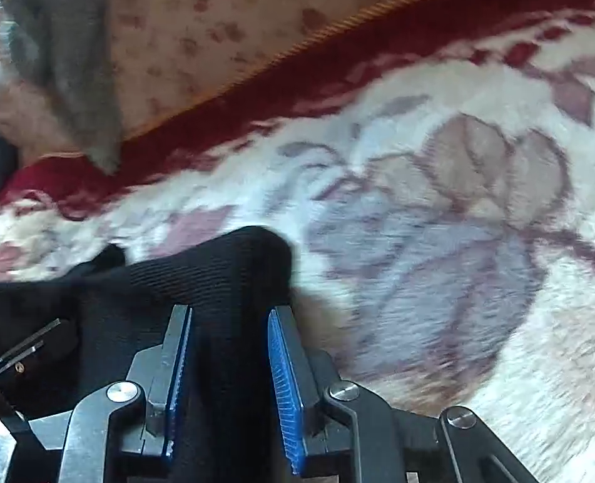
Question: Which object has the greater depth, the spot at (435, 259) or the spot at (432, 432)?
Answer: spot at (435, 259)

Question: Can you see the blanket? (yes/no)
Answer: Yes

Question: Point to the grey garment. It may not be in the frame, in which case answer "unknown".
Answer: (58, 14)

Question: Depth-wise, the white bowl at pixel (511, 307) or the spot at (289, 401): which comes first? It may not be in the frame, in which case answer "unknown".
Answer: unknown

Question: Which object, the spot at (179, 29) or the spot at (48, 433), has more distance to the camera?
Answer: spot at (179, 29)

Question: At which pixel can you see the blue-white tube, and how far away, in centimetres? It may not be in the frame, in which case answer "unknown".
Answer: unknown

